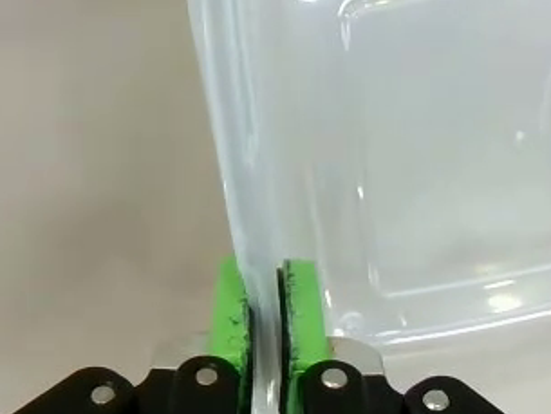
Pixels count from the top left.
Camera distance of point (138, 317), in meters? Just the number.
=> 0.245
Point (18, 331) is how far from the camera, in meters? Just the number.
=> 0.238
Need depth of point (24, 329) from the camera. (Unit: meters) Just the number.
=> 0.238
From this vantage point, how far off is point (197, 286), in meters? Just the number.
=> 0.246
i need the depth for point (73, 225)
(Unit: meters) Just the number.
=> 0.232
